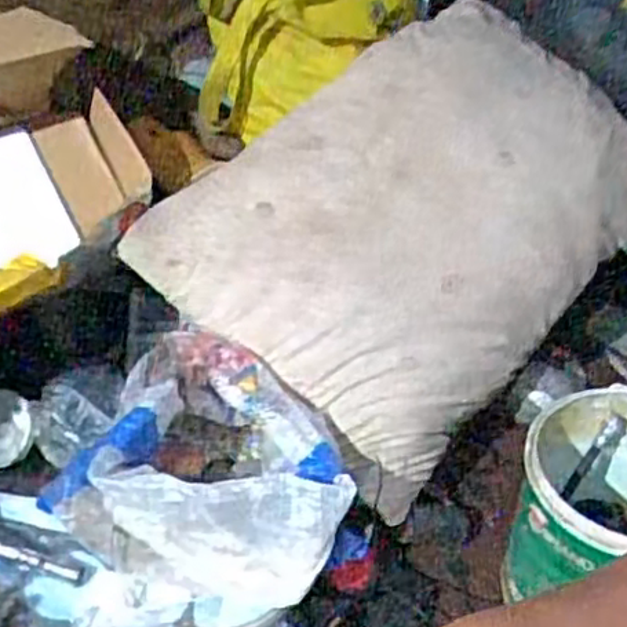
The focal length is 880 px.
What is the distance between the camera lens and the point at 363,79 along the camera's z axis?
2.995 feet

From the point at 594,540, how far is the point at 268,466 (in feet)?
0.98

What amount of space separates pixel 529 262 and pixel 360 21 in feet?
1.12

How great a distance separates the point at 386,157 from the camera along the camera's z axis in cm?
87.1

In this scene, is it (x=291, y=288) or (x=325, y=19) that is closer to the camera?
(x=291, y=288)

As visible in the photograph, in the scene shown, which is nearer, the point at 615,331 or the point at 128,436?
the point at 128,436

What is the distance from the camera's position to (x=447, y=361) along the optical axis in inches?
33.11

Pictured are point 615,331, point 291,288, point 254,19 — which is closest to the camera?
point 291,288

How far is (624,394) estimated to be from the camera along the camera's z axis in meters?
0.79

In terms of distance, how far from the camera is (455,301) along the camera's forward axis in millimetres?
850

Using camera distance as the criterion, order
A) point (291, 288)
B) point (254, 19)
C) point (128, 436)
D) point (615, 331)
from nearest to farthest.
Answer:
point (128, 436)
point (291, 288)
point (254, 19)
point (615, 331)

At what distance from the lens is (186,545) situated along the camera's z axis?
738mm

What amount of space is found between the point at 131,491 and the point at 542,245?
0.47 meters

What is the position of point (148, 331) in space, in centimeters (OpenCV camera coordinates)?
(-17.2, 1.9, 91.5)

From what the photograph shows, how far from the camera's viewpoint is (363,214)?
0.85 meters

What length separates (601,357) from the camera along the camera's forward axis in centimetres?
106.5

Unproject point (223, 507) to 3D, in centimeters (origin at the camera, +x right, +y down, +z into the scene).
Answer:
(-7.1, 15.5, 69.4)

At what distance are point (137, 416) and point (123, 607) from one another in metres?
0.20

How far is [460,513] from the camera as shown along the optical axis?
0.87 meters

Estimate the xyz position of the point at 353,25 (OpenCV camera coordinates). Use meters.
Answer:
(0.045, -0.320, 0.988)

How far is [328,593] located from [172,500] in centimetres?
19.2

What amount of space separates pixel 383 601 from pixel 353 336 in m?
0.25

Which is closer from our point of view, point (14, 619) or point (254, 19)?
point (14, 619)
